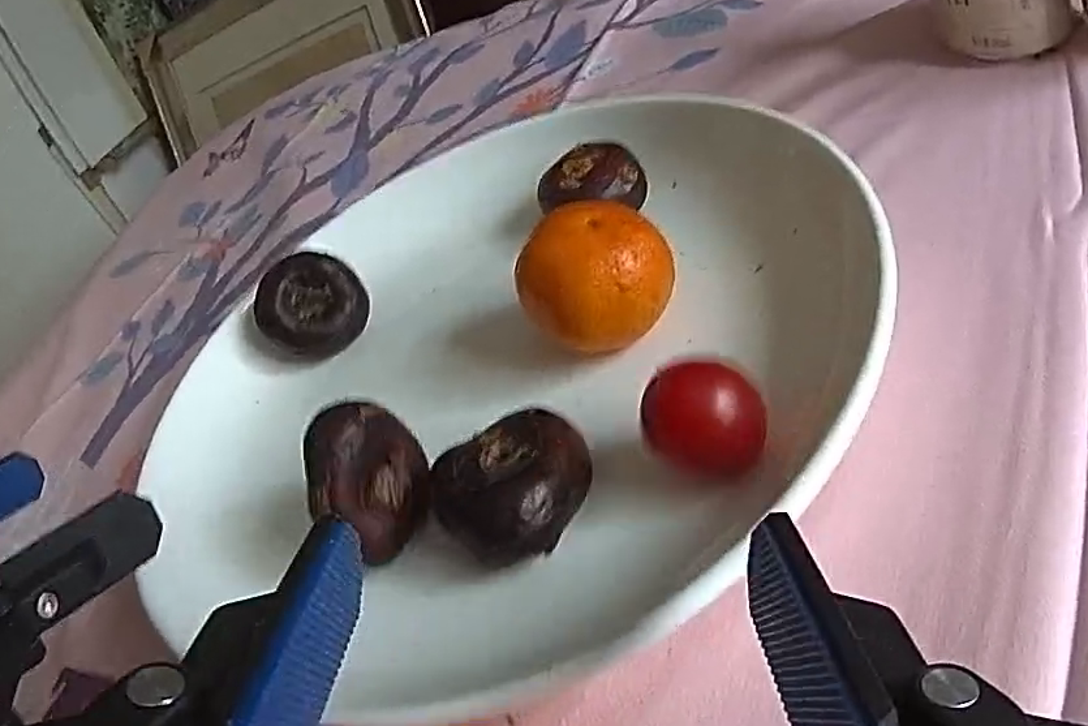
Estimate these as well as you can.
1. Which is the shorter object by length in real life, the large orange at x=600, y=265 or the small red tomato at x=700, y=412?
small red tomato
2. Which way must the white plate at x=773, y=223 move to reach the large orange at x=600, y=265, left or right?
left
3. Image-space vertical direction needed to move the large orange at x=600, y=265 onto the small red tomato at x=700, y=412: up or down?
down
